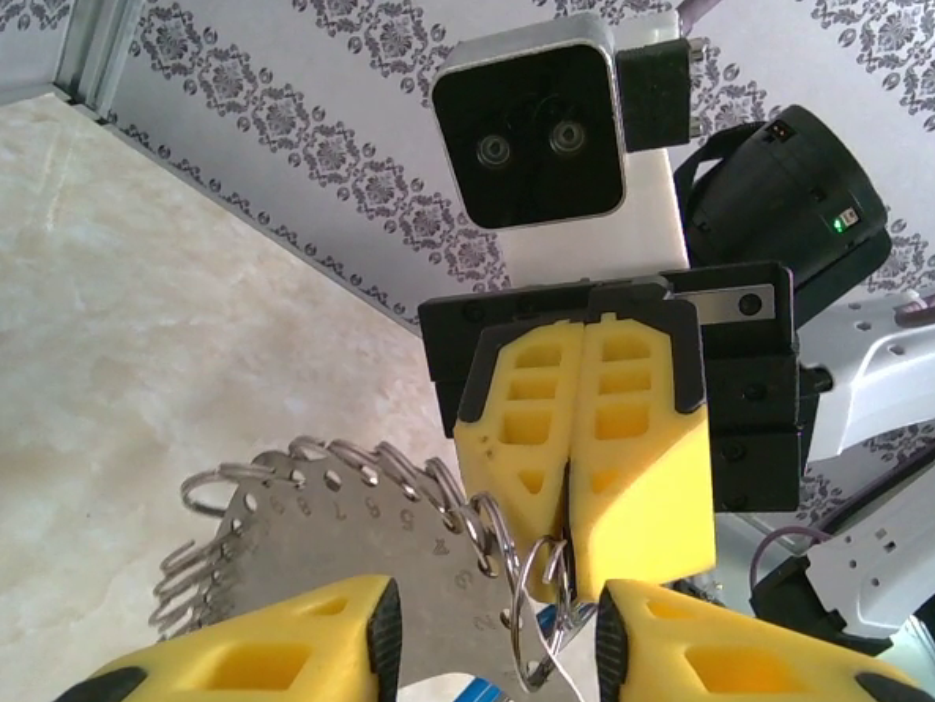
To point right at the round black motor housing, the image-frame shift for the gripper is up.
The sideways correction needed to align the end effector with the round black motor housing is 101 millimeters to the right.
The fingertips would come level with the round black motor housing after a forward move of 154 millimeters.
